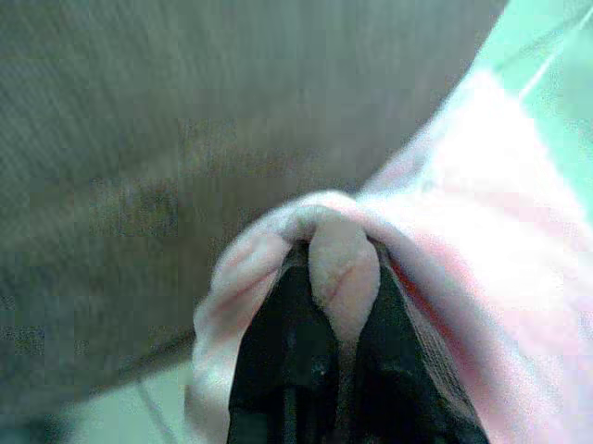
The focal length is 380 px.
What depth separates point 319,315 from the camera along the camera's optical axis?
6.4cm

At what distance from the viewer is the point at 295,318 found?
2.46 inches

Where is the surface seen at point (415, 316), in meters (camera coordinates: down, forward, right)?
(0.016, 0.064, 0.020)

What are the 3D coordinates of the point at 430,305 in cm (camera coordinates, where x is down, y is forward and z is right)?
(1.9, 8.4, 3.0)

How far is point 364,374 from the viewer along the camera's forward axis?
0.06m

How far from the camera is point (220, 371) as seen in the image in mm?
99

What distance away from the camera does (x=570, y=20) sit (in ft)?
2.15

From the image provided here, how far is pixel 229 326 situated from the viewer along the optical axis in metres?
0.10

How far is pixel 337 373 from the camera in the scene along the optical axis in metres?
0.06

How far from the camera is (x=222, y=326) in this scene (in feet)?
0.34

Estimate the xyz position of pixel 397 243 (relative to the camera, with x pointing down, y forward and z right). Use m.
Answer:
(0.005, 0.086, 0.023)

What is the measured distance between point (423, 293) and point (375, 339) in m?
0.03

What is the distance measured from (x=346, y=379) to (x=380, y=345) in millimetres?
10

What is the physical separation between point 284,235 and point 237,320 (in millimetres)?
27

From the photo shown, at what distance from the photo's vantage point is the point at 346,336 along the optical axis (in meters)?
0.06

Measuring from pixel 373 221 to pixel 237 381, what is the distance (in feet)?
0.15
